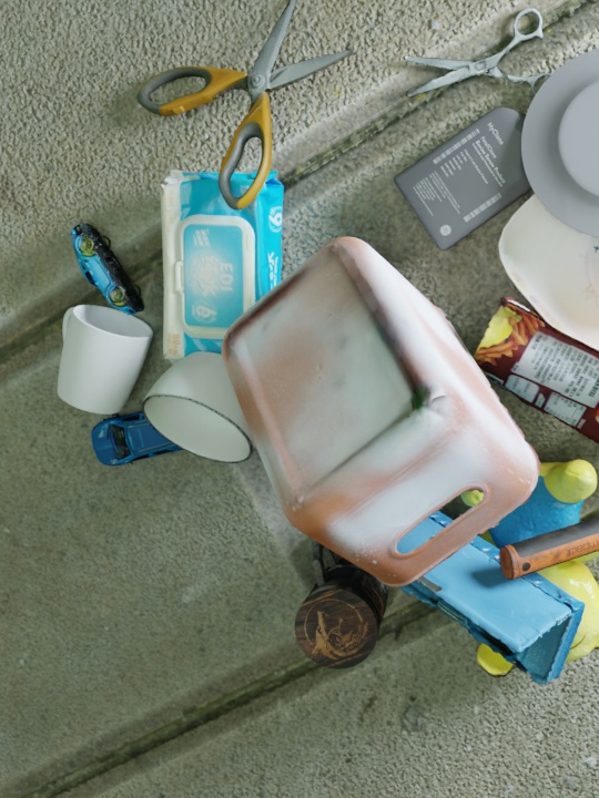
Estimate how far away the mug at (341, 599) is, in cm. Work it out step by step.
Edge pixels: (354, 565), (323, 666)
Real span ≈ 10.6 cm
Apparent span = sqrt((354 - 323)^2 + (666 - 565)^2) = 106 px
Focal length ≈ 1020 px
Depth = focal length * real span / apparent span = 1020 * 10.6 / 106 = 102.0 cm
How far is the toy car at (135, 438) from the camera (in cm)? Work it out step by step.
Edge pixels: (99, 460), (173, 442)
Real span ≈ 7.8 cm
Apparent span = sqrt((173 - 99)^2 + (460 - 442)^2) = 76 px
Depth = focal length * real span / apparent span = 1020 * 7.8 / 76 = 104.7 cm
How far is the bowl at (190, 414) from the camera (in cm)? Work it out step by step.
Edge pixels: (204, 351), (204, 457)
Real span ≈ 10.2 cm
Apparent span = 457 - 351 = 106 px
Depth = focal length * real span / apparent span = 1020 * 10.2 / 106 = 98.2 cm
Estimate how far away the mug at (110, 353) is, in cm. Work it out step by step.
Edge pixels: (104, 306), (105, 415)
Real span ≈ 11.0 cm
Apparent span = sqrt((105 - 104)^2 + (415 - 306)^2) = 109 px
Depth = focal length * real span / apparent span = 1020 * 11.0 / 109 = 102.9 cm
